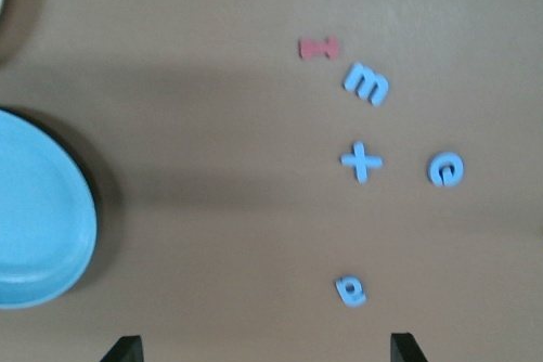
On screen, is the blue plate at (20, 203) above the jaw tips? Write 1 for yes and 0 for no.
1
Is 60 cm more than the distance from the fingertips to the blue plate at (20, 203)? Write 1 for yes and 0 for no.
1
